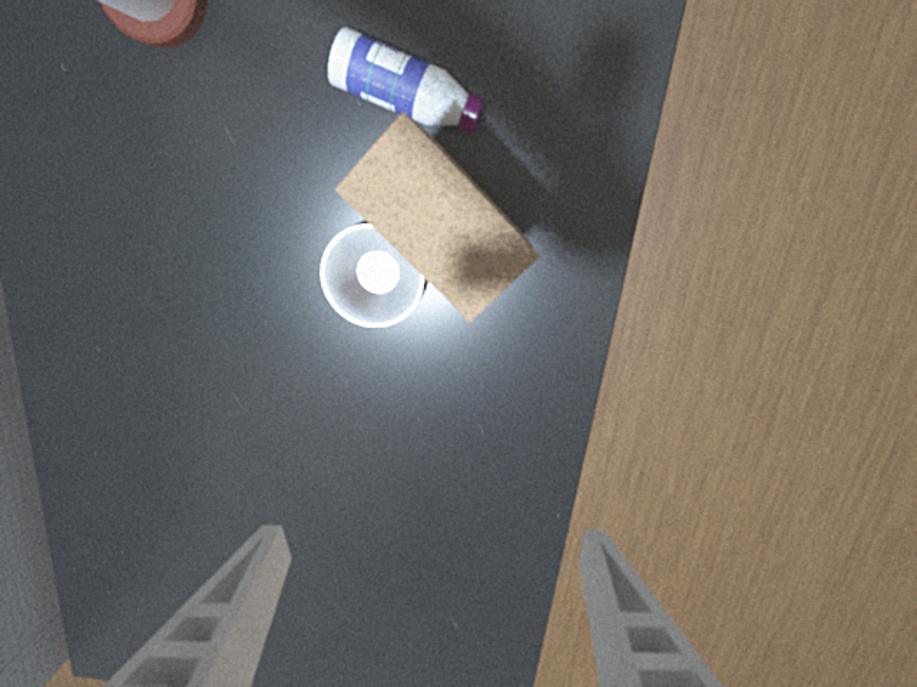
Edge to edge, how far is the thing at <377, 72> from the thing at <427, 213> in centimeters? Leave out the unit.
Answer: 0.7
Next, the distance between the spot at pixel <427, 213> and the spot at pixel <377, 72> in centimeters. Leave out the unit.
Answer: 17.4
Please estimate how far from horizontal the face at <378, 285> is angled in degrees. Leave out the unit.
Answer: 2
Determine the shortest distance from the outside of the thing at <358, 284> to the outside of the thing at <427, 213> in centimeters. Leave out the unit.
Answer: 1.7
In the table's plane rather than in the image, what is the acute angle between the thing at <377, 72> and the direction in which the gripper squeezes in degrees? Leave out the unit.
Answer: 23
